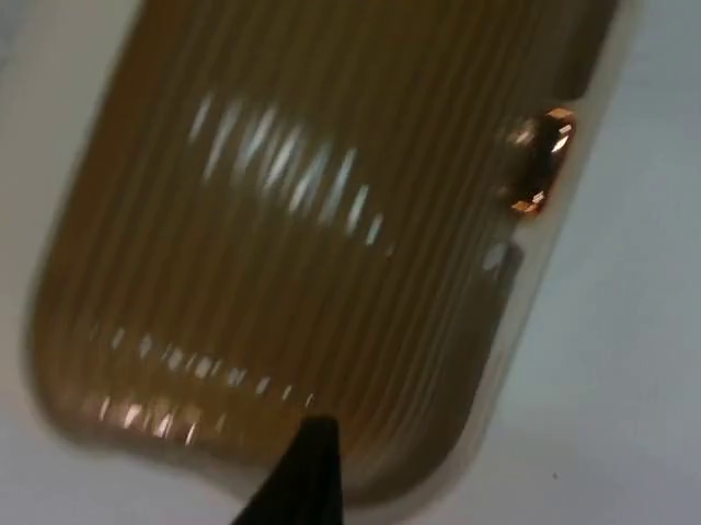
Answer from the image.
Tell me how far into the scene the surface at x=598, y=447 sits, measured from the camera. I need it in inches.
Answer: 14.9 in
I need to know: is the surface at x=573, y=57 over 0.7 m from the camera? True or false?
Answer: false
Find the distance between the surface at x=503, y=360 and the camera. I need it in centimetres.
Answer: 40.5 cm
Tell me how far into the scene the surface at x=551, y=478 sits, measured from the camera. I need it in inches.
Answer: 15.1 in
